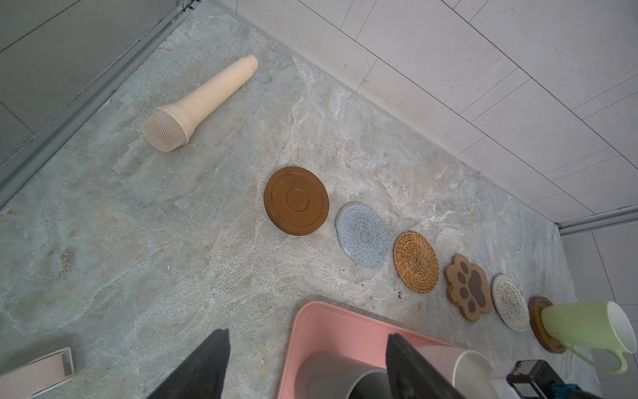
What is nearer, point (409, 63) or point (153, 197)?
point (153, 197)

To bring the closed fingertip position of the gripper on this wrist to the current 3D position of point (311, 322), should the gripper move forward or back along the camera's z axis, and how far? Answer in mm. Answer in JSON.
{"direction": "forward", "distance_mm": 211}

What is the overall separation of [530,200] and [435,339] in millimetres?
593

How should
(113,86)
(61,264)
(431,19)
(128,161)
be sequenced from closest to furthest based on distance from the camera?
(61,264)
(128,161)
(113,86)
(431,19)

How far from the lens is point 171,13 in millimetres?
401

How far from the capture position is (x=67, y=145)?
269mm

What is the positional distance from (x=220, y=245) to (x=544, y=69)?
2.116 feet

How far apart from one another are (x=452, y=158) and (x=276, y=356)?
591 mm

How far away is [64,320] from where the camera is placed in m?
0.219

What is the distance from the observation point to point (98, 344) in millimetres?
222

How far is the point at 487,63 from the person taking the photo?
437 millimetres

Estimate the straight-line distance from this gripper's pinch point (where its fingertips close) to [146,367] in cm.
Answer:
23.9

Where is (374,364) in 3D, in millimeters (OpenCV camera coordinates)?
(92, 208, 320)

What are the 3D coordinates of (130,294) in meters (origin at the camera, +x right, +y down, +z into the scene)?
(-0.197, 0.088, 0.245)

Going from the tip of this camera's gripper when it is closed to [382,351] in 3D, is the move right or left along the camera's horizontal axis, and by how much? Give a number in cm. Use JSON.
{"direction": "right", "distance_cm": 10.8}

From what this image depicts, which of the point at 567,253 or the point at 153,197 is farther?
the point at 567,253

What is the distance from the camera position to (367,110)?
513 mm

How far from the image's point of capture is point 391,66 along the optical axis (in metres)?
0.486

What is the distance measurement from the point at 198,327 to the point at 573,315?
0.682 metres

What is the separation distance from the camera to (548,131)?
507 millimetres

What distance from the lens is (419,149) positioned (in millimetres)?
540

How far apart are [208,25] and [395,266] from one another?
1.764 ft

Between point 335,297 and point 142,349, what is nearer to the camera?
point 142,349

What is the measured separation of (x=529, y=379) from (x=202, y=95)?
0.490 meters

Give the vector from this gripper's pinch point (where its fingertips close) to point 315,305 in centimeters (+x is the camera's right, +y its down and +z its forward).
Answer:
(0.8, 7.6, 21.7)

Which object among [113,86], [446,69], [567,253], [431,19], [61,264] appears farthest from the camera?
[567,253]

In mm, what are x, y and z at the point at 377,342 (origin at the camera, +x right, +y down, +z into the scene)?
(100, 186, 332)
